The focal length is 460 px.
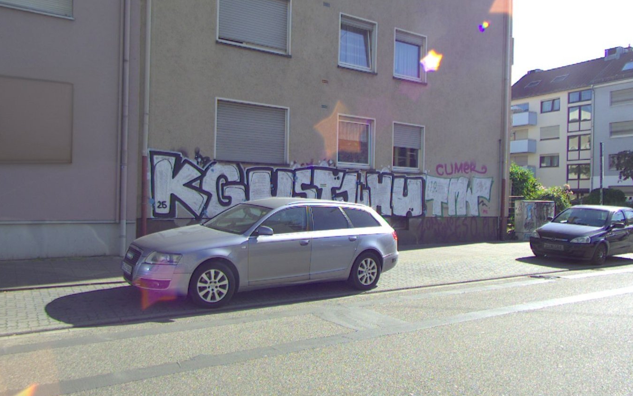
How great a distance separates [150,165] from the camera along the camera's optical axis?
10079 millimetres

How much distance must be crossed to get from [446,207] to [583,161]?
3986cm

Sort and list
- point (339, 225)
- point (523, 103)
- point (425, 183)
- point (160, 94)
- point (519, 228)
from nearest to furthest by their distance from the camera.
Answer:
point (339, 225) → point (160, 94) → point (425, 183) → point (519, 228) → point (523, 103)

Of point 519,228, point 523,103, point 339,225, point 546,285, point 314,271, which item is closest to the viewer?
point 314,271

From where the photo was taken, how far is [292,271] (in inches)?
280

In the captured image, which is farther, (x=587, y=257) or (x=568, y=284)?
(x=587, y=257)

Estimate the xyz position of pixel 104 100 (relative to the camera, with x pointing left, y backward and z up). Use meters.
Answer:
(4.50, -9.44, 1.98)

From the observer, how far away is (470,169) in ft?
54.3

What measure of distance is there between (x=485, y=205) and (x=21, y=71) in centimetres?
1478

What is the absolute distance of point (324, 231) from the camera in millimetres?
7539

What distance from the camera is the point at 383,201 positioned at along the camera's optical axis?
14.3m

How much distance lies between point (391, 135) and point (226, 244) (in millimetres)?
9230

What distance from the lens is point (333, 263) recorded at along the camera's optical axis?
7.57m

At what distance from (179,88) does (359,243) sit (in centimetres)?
564

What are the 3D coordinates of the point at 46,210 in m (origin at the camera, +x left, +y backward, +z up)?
(5.41, -8.85, -0.25)

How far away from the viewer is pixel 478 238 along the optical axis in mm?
16558

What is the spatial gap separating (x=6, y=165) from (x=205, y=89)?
4.51 m

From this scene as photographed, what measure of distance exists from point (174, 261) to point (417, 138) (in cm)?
1082

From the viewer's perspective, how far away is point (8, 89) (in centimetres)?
875

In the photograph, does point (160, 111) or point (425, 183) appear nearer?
point (160, 111)

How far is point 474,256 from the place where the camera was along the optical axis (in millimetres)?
12067

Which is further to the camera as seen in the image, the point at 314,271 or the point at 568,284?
the point at 568,284

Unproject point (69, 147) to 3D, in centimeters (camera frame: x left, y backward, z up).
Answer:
(505, -907, 99)
